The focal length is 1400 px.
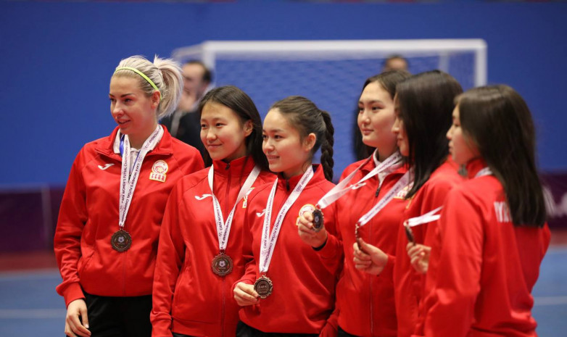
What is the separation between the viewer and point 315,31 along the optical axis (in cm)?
1892

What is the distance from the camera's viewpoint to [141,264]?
20.4 feet

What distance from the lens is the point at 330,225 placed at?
586cm

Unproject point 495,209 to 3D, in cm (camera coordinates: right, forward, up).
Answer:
(65, 427, -12)

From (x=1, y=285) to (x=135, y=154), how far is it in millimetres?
9089

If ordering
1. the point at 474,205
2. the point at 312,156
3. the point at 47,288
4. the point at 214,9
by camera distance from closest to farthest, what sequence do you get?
the point at 474,205 < the point at 312,156 < the point at 47,288 < the point at 214,9

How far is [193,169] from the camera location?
670 centimetres

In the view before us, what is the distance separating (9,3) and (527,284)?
43.4ft

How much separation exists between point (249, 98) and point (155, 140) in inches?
19.0

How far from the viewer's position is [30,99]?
676 inches

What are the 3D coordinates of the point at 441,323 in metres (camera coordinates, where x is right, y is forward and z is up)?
(0.47, 4.18, -0.46)

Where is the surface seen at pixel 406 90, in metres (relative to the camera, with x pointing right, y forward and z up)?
(0.43, 4.89, 0.27)

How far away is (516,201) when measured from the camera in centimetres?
430

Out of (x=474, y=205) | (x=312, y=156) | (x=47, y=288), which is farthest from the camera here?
(x=47, y=288)

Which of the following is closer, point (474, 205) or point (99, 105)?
point (474, 205)

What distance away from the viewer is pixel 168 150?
652cm

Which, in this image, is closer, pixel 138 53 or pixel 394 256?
pixel 394 256

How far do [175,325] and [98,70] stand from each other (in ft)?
38.6

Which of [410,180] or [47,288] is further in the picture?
[47,288]

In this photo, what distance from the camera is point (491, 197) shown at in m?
4.28

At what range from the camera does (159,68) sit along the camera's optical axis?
6.71m

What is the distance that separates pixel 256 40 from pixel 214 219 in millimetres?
12535

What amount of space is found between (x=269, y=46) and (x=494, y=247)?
1126 cm
